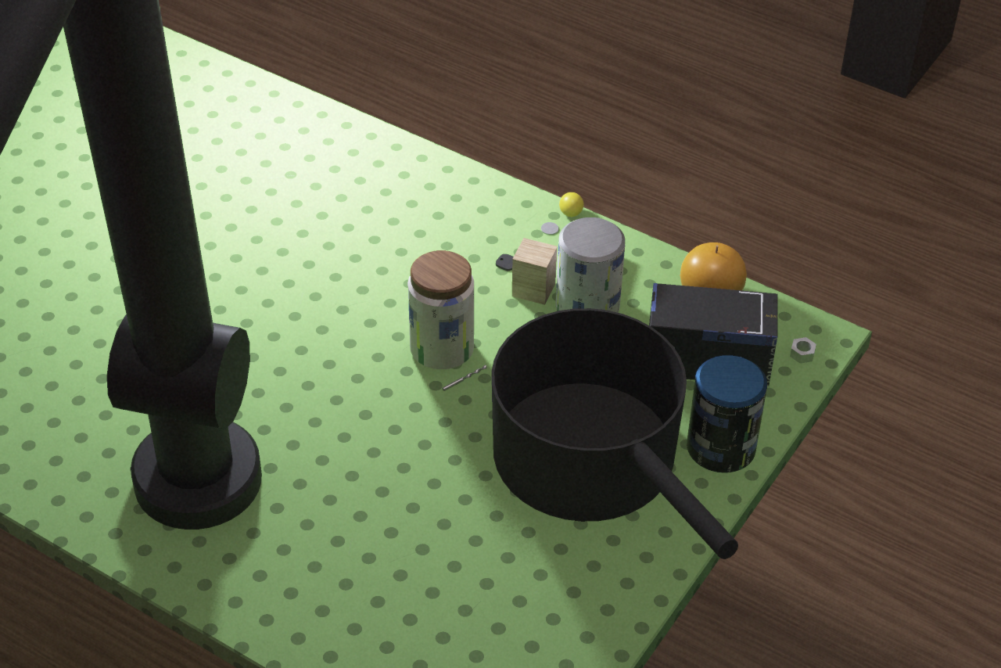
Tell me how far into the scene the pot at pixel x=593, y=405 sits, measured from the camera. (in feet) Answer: ~6.5 feet
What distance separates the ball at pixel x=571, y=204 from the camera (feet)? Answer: ~7.1 feet
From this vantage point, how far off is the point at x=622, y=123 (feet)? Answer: ~11.0 feet
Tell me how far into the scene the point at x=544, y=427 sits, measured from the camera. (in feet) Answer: ~6.4 feet
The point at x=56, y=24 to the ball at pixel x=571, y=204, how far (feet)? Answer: ~3.2 feet
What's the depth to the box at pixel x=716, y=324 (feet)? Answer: ~6.4 feet
